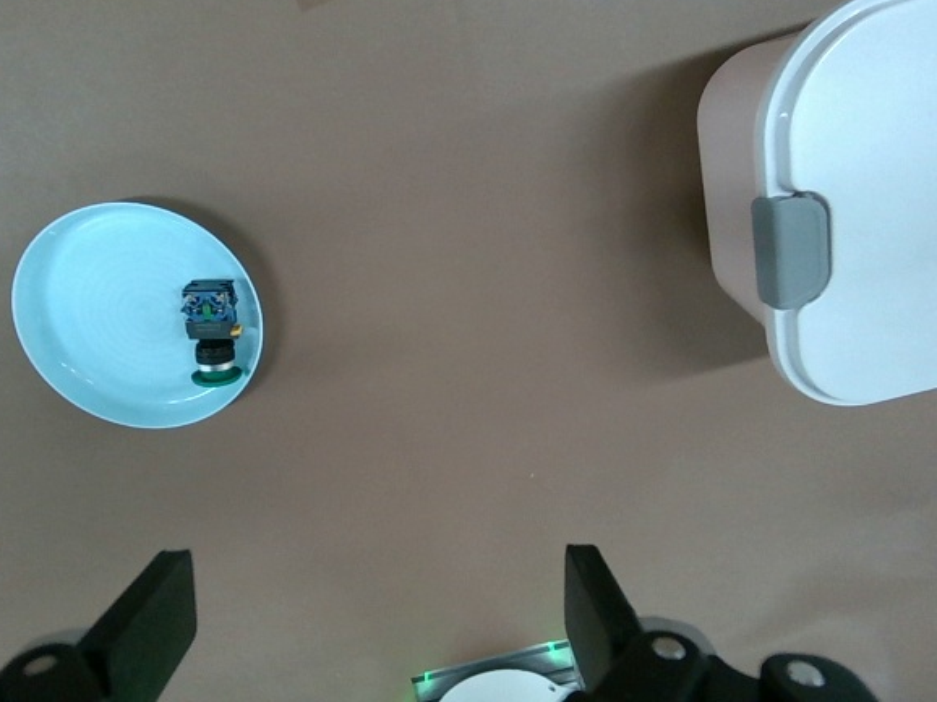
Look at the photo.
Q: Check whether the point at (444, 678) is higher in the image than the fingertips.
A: no
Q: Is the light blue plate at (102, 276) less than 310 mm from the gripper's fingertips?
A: no
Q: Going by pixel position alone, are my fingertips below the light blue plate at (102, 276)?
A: yes
